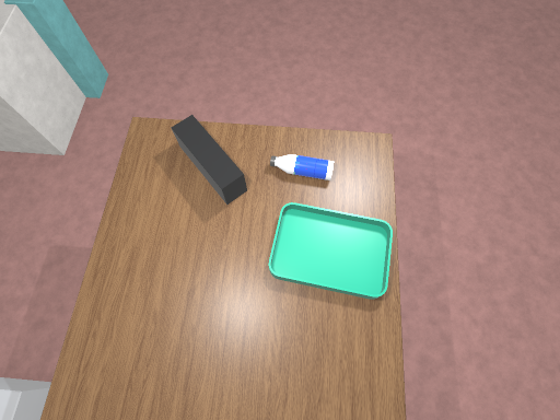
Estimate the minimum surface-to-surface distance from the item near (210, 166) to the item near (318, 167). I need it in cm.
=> 9.3 cm
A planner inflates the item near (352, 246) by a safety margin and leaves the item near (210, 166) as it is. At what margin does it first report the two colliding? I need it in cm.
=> 12.1 cm
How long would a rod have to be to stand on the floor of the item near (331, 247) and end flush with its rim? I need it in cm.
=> 3.2 cm
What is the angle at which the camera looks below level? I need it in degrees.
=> 67 degrees
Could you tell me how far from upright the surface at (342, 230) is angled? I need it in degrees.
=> 90 degrees
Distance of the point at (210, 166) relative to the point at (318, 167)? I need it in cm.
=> 29.4 cm
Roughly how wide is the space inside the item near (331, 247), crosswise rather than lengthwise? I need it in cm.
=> 19.4 cm
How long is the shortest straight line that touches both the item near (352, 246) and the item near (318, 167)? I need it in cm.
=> 9.4 cm
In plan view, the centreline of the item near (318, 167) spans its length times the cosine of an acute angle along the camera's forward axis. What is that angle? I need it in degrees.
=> 78 degrees
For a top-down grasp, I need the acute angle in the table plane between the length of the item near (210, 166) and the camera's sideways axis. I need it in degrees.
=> 51 degrees
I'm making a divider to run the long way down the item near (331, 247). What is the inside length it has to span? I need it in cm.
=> 28.8 cm
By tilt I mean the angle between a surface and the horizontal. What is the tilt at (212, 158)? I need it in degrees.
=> 0 degrees
